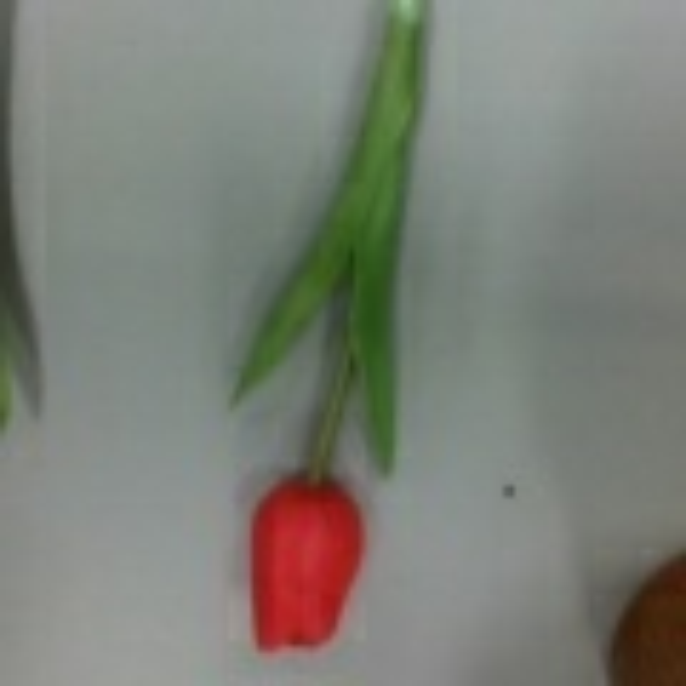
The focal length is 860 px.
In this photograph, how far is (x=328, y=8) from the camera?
222 mm

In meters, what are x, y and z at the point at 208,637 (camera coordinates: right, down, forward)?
(-0.052, 0.085, 0.278)

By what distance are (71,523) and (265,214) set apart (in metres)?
0.112

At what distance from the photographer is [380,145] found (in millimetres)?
216

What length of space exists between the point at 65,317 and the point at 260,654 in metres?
0.123

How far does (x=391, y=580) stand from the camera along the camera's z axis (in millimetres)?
272

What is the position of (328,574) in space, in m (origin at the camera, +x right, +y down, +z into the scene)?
(-0.012, 0.056, 0.237)

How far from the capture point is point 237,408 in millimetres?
255

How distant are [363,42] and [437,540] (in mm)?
146

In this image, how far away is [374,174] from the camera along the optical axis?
219mm

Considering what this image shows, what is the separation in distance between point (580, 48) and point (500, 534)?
0.141 m

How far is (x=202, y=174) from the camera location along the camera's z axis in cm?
23.4

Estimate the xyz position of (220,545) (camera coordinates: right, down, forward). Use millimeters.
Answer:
(-47, 54, 268)

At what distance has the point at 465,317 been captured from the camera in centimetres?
24.7

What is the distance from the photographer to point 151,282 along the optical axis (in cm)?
24.3

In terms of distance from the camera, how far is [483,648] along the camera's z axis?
0.920 ft

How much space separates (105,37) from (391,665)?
20.4 cm

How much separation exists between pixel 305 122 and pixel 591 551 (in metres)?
0.154
